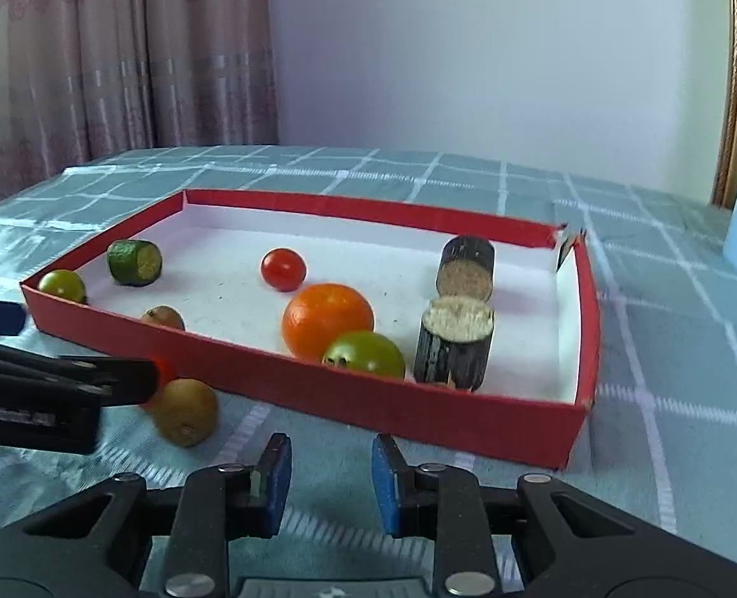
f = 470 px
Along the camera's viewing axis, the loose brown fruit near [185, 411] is 6.8 in out.
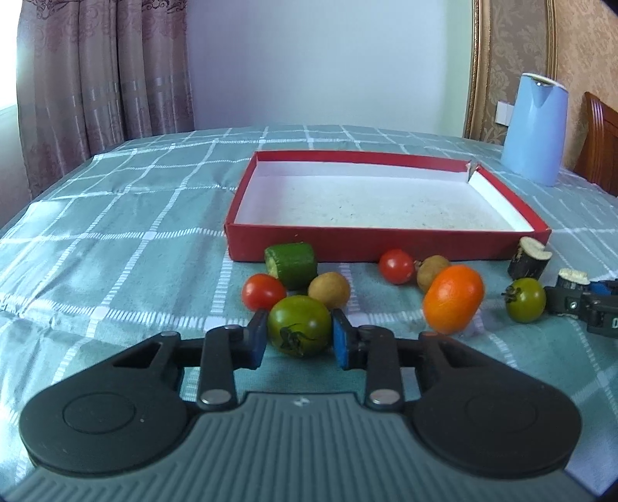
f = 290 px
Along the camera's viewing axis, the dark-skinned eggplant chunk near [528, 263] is 7.3 in out.
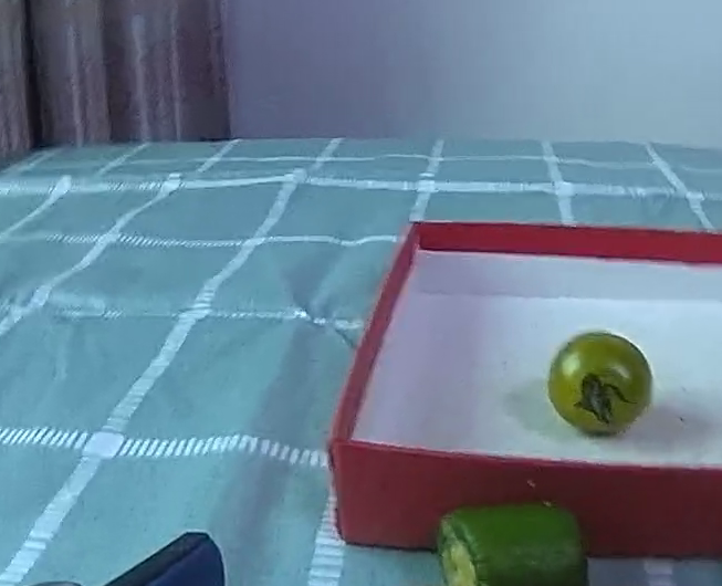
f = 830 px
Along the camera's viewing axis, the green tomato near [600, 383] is 9.9 in out.
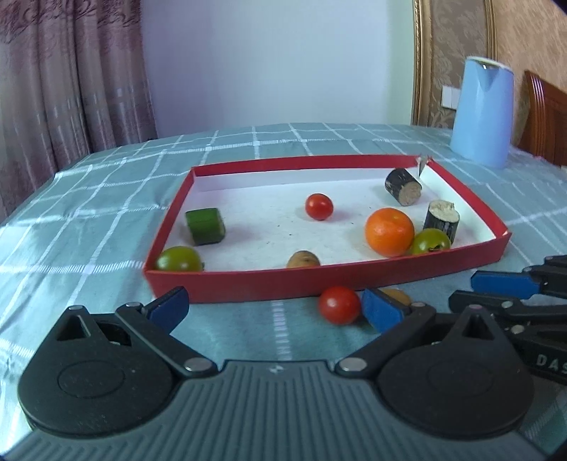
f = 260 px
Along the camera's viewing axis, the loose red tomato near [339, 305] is 6.0 in out.
